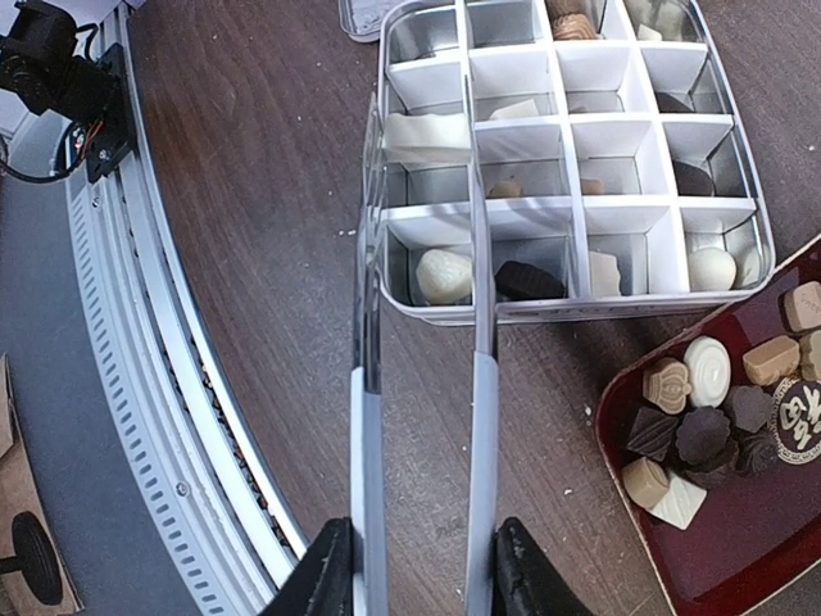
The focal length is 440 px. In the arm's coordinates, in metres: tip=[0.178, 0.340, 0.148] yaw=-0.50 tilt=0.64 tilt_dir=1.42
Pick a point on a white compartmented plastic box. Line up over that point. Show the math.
White compartmented plastic box: pixel (599, 128)
Spot straight below the gripper: (486, 451)
Gap right in the picture ≈ 0.069 m
Gap up in the picture ≈ 0.154 m
Picture right, in the arm's axes = (cos(yaw), sin(yaw)) = (cos(-0.50), sin(-0.50)) = (0.878, -0.479)
Picture up, in the arm's axes = (-sin(yaw), cos(yaw)) = (0.479, 0.878)
Move = gap right × picture right + gap up × picture up = 0.069 × (0.878, -0.479) + 0.154 × (0.479, 0.878) = (0.134, 0.102) m
New position = tip + move = (0.178, 0.340) + (0.134, 0.102) = (0.312, 0.442) m
Length of the move = √(0.134² + 0.102²) = 0.168 m
Lined up already (within 0.02 m)? 0.168 ≥ 0.02, so no
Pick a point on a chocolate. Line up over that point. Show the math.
Chocolate: pixel (651, 435)
Spot straight below the gripper: (486, 451)
Gap right in the picture ≈ 0.084 m
Gap up in the picture ≈ 0.007 m
Picture right, in the arm's axes = (cos(yaw), sin(yaw)) = (cos(-0.50), sin(-0.50)) = (0.878, -0.479)
Picture up, in the arm's axes = (-sin(yaw), cos(yaw)) = (0.479, 0.878)
Move = gap right × picture right + gap up × picture up = 0.084 × (0.878, -0.479) + 0.007 × (0.479, 0.878) = (0.077, -0.034) m
New position = tip + move = (0.178, 0.340) + (0.077, -0.034) = (0.255, 0.306) m
Length of the move = √(0.077² + (-0.034)²) = 0.084 m
Lined up already (within 0.02 m)? 0.084 ≥ 0.02, so no
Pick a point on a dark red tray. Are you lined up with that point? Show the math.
Dark red tray: pixel (751, 539)
Spot straight below the gripper: (486, 451)
Gap right in the picture ≈ 0.158 m
Gap up in the picture ≈ -0.065 m
Picture right, in the arm's axes = (cos(yaw), sin(yaw)) = (cos(-0.50), sin(-0.50)) = (0.878, -0.479)
Picture up, in the arm's axes = (-sin(yaw), cos(yaw)) = (0.479, 0.878)
Move = gap right × picture right + gap up × picture up = 0.158 × (0.878, -0.479) + (-0.065) × (0.479, 0.878) = (0.108, -0.133) m
New position = tip + move = (0.178, 0.340) + (0.108, -0.133) = (0.286, 0.207) m
Length of the move = √(0.108² + (-0.133)²) = 0.171 m
Lined up (within 0.02 m)? 0.171 ≥ 0.02, so no
